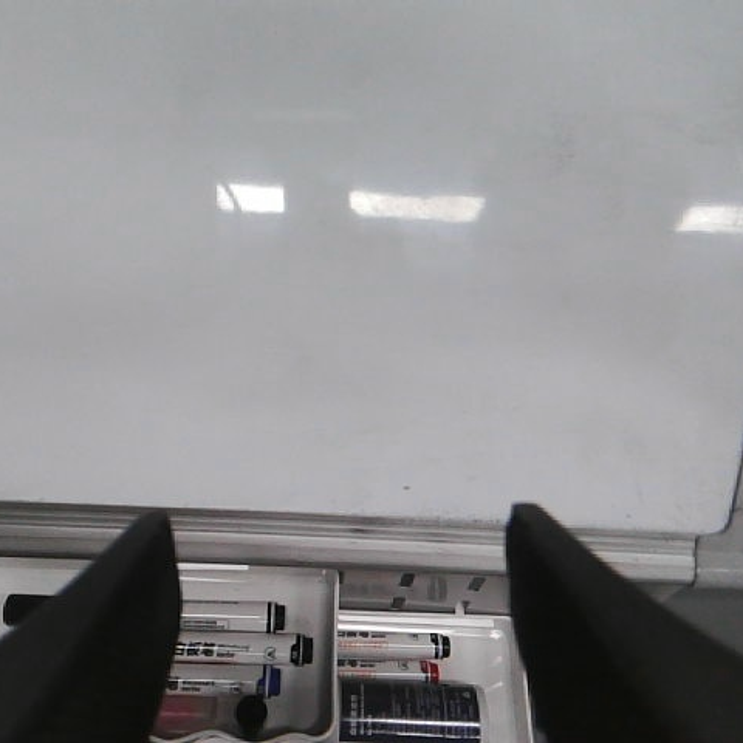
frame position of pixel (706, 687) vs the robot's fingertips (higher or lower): lower
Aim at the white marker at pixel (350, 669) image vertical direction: down
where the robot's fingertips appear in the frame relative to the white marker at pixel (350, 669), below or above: above
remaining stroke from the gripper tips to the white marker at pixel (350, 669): 27cm
